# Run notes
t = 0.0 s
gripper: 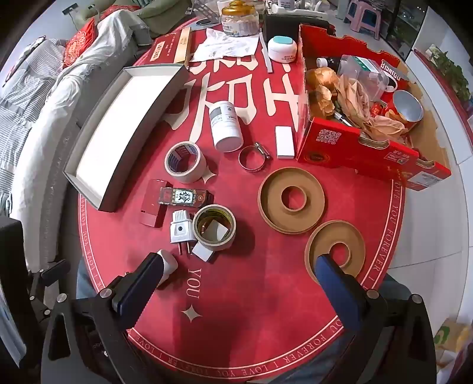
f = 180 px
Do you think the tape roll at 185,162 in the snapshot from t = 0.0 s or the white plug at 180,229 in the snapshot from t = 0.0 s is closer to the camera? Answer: Out of the tape roll at 185,162 in the snapshot from t = 0.0 s and the white plug at 180,229 in the snapshot from t = 0.0 s, closest to the camera is the white plug.
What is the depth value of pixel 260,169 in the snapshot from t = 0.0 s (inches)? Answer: Pixel 260,169 in the snapshot from t = 0.0 s appears at a camera distance of 9.2 inches.
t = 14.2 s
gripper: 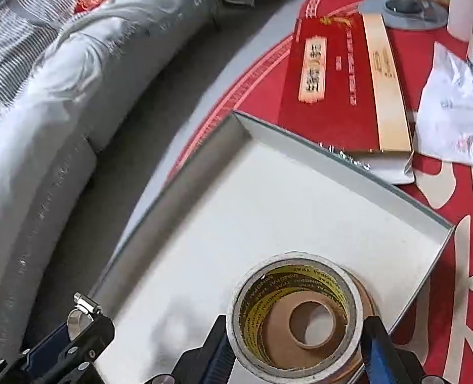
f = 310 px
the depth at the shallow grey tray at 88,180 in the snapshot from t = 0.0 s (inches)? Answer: From where the picture was taken, the shallow grey tray at 88,180 in the snapshot from t = 0.0 s is about 10.5 inches away.
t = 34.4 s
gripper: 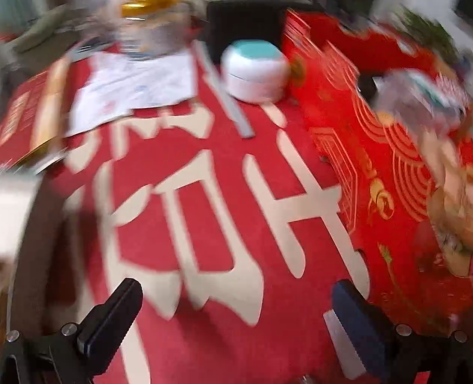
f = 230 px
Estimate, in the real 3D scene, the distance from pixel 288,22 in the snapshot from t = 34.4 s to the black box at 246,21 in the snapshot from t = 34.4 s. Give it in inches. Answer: Going straight from pixel 288,22 in the snapshot from t = 34.4 s to the black box at 246,21 in the snapshot from t = 34.4 s covers 2.2 inches.
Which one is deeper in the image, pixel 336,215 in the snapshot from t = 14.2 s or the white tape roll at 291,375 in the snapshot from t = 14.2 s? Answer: From the camera's viewpoint, the farther of the white tape roll at 291,375 in the snapshot from t = 14.2 s and pixel 336,215 in the snapshot from t = 14.2 s is pixel 336,215 in the snapshot from t = 14.2 s.
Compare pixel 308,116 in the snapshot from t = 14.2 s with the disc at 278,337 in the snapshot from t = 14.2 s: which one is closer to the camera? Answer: In the comparison between pixel 308,116 in the snapshot from t = 14.2 s and the disc at 278,337 in the snapshot from t = 14.2 s, the closer to the camera is the disc at 278,337 in the snapshot from t = 14.2 s.
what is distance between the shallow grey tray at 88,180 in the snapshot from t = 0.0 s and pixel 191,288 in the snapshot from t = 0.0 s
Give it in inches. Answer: Straight-line distance, the shallow grey tray at 88,180 in the snapshot from t = 0.0 s to pixel 191,288 in the snapshot from t = 0.0 s: 11.2 inches.
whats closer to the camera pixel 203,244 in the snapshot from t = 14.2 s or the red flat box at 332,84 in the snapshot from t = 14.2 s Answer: Of pixel 203,244 in the snapshot from t = 14.2 s and the red flat box at 332,84 in the snapshot from t = 14.2 s, the camera is closer to pixel 203,244 in the snapshot from t = 14.2 s.
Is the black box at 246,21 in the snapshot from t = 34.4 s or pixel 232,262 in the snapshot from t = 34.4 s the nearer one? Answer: Looking at the black box at 246,21 in the snapshot from t = 34.4 s and pixel 232,262 in the snapshot from t = 34.4 s, the camera sits closer to pixel 232,262 in the snapshot from t = 34.4 s.
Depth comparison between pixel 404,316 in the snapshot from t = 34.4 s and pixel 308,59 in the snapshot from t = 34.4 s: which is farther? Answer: Of pixel 404,316 in the snapshot from t = 34.4 s and pixel 308,59 in the snapshot from t = 34.4 s, the one farther from the camera is pixel 308,59 in the snapshot from t = 34.4 s.
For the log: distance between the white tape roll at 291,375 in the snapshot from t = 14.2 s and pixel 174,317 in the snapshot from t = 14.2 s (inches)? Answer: Between the white tape roll at 291,375 in the snapshot from t = 14.2 s and pixel 174,317 in the snapshot from t = 14.2 s, the distance is 6.4 inches.
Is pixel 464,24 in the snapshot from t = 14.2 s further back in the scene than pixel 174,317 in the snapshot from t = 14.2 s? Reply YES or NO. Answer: YES
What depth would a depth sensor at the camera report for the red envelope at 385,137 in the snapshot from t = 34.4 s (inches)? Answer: The distance from the camera to the red envelope at 385,137 in the snapshot from t = 34.4 s comes out to 4.3 inches.
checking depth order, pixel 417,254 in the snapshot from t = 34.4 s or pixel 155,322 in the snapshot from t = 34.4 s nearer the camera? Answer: Between pixel 417,254 in the snapshot from t = 34.4 s and pixel 155,322 in the snapshot from t = 34.4 s, the one more in the foreground is pixel 417,254 in the snapshot from t = 34.4 s.
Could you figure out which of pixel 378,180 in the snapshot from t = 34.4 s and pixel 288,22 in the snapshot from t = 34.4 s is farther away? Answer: From the camera's viewpoint, the farther of pixel 378,180 in the snapshot from t = 34.4 s and pixel 288,22 in the snapshot from t = 34.4 s is pixel 288,22 in the snapshot from t = 34.4 s.
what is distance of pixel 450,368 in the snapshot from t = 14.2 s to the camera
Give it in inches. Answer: As far as I can tell, pixel 450,368 in the snapshot from t = 14.2 s is 5.9 inches from the camera.
